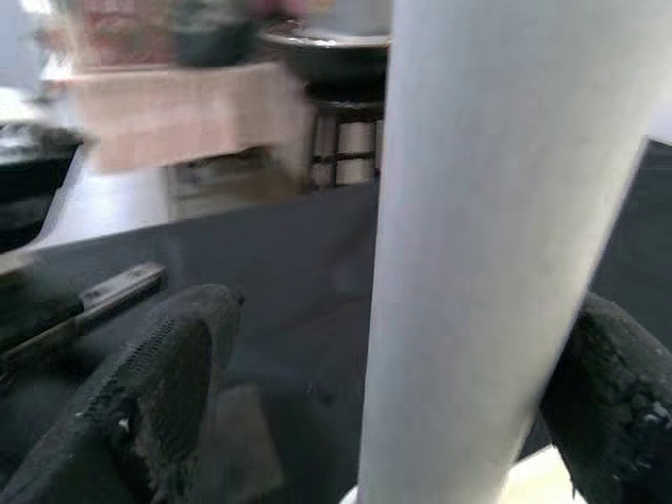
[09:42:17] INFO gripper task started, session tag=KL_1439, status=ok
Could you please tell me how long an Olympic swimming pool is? 50 metres
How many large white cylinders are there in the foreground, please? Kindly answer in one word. One
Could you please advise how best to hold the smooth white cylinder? Grip its sides gently and evenly
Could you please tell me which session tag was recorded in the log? The recorded session tag is KL_1439.
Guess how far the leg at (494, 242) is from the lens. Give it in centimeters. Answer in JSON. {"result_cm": 5.7}
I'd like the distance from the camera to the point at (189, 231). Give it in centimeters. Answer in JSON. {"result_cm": 40.5}
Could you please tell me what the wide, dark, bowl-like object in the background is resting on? On a dark stool
